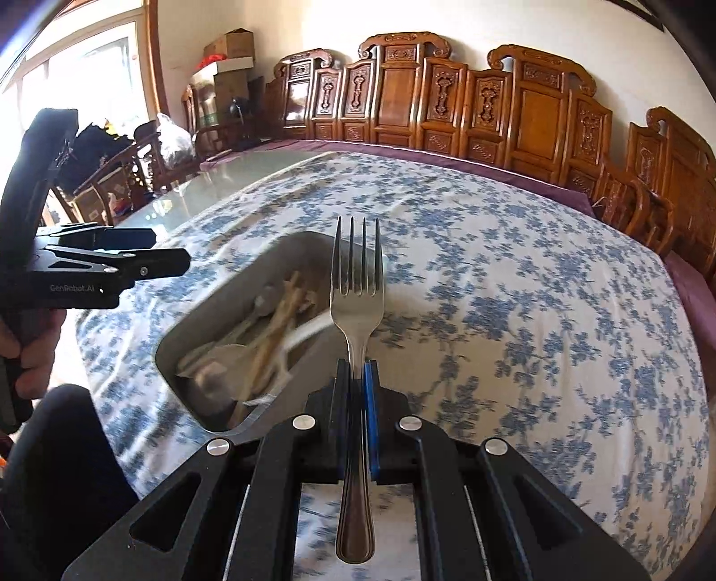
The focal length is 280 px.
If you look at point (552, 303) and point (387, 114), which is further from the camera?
point (387, 114)

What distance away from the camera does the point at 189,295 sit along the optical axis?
310 mm

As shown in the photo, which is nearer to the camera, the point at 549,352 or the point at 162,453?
the point at 162,453

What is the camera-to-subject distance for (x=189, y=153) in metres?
1.41

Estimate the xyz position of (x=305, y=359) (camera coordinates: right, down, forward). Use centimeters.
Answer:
(-3.3, 3.7, 17.4)

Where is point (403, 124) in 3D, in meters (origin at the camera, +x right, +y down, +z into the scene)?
(0.237, -0.896, 1.166)

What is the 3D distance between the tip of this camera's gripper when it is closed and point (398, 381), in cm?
10.0

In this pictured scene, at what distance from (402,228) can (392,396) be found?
1.061 feet

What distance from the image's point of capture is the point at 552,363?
213 mm

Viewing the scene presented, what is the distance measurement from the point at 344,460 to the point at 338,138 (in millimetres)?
1664

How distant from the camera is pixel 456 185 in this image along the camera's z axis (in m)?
0.52

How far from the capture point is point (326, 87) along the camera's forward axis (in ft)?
4.19

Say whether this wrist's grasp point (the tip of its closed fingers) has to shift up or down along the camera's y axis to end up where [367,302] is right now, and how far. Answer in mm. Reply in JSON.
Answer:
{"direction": "up", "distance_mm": 36}

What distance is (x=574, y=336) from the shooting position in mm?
232

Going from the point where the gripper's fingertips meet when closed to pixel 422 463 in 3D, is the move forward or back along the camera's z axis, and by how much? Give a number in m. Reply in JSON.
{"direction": "back", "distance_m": 0.067}

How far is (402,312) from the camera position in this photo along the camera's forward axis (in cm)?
27.4

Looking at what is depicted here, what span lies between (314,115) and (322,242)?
157.7 centimetres

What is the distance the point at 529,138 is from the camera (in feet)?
2.84

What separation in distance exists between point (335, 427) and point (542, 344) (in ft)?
0.81

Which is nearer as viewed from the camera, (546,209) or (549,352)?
(549,352)

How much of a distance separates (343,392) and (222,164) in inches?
39.99

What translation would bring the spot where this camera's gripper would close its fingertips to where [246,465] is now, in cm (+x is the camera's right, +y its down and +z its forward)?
(-3.3, 1.1, -6.5)

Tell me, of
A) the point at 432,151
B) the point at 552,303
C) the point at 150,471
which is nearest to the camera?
the point at 150,471

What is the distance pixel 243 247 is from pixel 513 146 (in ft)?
3.89

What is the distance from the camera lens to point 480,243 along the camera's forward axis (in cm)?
36.0

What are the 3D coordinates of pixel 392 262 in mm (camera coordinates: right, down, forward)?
(44, -48, 333)

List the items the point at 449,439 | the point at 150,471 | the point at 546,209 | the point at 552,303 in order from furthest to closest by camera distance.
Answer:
the point at 546,209 > the point at 552,303 > the point at 150,471 > the point at 449,439
